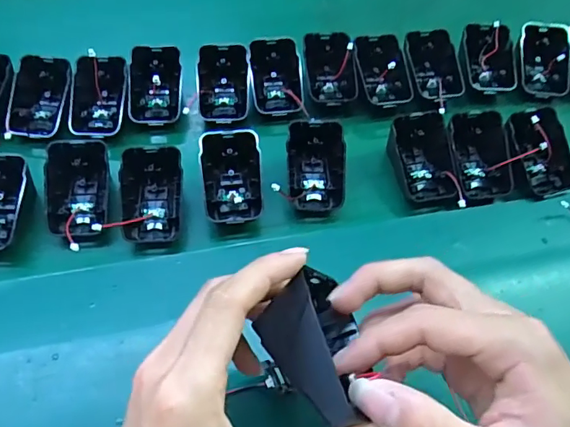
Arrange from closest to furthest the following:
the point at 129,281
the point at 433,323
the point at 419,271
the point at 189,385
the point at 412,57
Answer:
the point at 189,385 → the point at 433,323 → the point at 419,271 → the point at 129,281 → the point at 412,57

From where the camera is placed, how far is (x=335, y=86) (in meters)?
0.45

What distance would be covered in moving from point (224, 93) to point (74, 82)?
0.13 m

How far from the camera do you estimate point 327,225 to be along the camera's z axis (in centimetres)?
38.6

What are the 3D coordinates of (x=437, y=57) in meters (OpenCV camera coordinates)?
(0.144, -0.148, 0.469)

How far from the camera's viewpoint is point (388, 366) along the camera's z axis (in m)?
0.25

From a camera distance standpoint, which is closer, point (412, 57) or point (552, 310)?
point (552, 310)

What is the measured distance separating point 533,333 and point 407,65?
310 mm

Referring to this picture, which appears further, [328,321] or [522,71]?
[522,71]

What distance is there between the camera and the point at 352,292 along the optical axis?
236mm

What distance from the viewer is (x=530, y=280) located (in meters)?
0.35

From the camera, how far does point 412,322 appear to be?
214 millimetres

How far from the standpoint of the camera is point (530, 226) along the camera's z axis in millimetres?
381

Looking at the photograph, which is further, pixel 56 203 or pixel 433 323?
pixel 56 203

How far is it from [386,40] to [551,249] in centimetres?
22.8

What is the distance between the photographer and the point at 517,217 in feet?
1.26

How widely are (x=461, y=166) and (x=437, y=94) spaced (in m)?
0.09

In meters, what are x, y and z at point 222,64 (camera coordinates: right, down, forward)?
(-0.056, -0.132, 0.433)

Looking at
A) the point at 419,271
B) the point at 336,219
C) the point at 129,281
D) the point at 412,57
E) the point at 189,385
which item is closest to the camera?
the point at 189,385

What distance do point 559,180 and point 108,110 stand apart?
14.94 inches

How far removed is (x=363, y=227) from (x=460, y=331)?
181mm

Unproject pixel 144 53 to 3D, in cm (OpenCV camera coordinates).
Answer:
(-12.3, -13.9, 42.2)

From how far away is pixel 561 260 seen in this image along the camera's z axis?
0.36 meters
